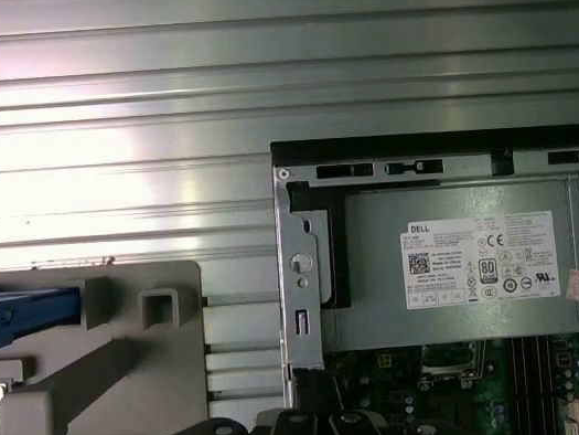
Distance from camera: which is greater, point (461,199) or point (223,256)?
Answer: Point (223,256).
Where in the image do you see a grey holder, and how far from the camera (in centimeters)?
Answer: (141,395), 35.8 cm
